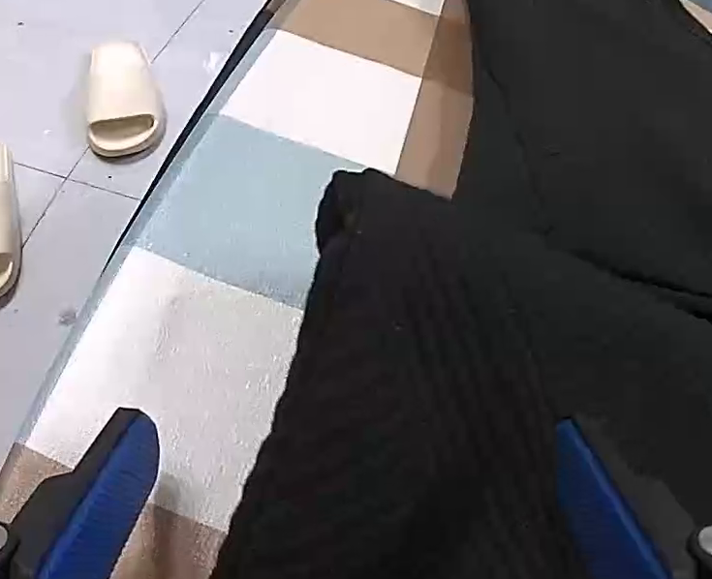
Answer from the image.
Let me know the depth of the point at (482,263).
Its depth is about 15.9 centimeters.
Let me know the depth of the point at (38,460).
Its depth is about 12.1 centimeters.
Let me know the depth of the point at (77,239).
Its depth is about 72.4 centimeters.
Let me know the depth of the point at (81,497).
Its depth is about 8.2 centimeters.
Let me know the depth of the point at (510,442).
Its depth is about 13.9 centimeters.
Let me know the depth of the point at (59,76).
Its depth is about 88.6 centimeters.
